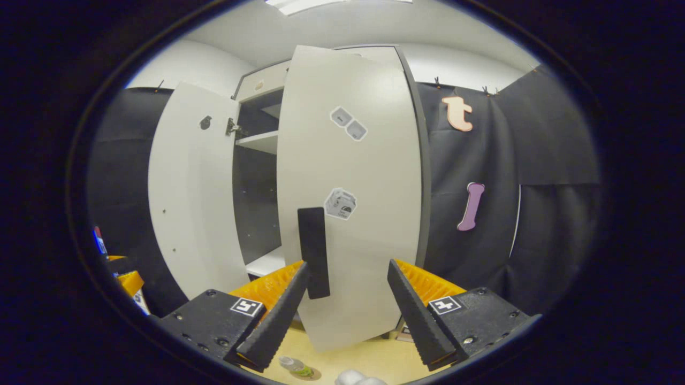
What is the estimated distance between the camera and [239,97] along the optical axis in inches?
14.28

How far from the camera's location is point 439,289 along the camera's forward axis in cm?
8.3

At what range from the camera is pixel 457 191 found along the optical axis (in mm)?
787

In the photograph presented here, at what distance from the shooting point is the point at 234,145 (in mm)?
402

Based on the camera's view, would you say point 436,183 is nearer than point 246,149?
No

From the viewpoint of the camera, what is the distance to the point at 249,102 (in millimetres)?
402

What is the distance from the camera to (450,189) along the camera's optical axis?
31.37 inches

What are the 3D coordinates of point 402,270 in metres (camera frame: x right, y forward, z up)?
(0.047, 0.121, -0.068)

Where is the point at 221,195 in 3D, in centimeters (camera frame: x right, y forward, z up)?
(-32.1, 36.8, 0.3)

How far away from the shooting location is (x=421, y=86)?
78.5 centimetres

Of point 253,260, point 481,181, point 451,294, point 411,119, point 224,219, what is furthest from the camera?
point 481,181

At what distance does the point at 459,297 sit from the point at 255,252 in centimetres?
58.4

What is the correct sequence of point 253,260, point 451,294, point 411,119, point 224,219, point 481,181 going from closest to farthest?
point 451,294 < point 411,119 < point 224,219 < point 253,260 < point 481,181

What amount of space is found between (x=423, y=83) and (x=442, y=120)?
33.6 cm

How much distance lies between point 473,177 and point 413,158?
0.751 metres

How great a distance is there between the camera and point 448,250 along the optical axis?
0.815 metres

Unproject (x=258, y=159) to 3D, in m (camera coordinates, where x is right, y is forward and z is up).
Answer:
(-0.290, 0.520, 0.144)

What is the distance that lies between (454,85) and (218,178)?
4.432 ft

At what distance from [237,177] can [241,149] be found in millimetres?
98

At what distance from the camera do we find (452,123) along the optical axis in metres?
0.759

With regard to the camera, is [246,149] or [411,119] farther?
[246,149]

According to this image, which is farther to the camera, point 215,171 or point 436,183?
point 436,183

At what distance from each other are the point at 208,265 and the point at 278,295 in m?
0.382
